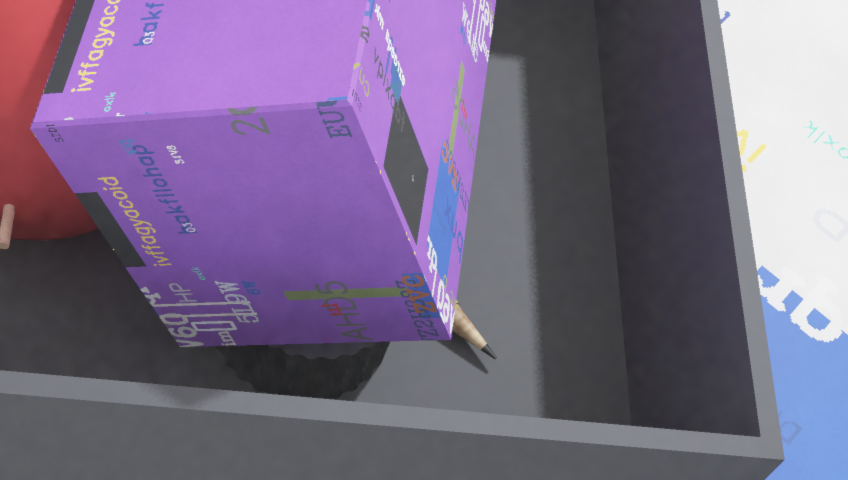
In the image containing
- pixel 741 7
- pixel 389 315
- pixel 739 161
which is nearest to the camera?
pixel 389 315

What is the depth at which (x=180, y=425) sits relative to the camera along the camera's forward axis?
0.287 m

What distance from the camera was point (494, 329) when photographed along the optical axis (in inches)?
15.33

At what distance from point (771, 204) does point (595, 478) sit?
0.503ft

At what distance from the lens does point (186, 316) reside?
0.325 metres

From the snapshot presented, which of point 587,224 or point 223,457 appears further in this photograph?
point 587,224

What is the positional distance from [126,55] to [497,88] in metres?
0.169

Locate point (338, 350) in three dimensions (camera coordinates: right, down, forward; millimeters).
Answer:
(-20, 26, 350)

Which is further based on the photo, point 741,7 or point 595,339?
point 741,7

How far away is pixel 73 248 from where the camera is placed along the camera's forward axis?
376 mm

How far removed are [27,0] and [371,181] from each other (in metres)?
0.094

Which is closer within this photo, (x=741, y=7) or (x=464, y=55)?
(x=464, y=55)

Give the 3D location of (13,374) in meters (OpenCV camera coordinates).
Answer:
(-0.076, 0.025, 0.277)

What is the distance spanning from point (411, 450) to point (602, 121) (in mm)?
165

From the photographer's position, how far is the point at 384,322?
31.7 cm

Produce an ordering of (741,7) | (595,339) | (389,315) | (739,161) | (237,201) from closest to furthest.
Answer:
(237,201)
(389,315)
(739,161)
(595,339)
(741,7)

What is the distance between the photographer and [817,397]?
403 mm

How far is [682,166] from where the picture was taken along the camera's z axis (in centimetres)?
36.6

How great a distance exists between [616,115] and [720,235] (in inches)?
3.68

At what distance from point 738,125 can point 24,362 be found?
0.719ft

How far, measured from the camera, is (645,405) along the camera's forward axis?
1.228 feet

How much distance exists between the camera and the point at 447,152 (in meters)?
0.324

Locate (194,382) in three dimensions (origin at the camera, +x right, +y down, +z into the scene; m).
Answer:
(-0.056, 0.034, 0.364)
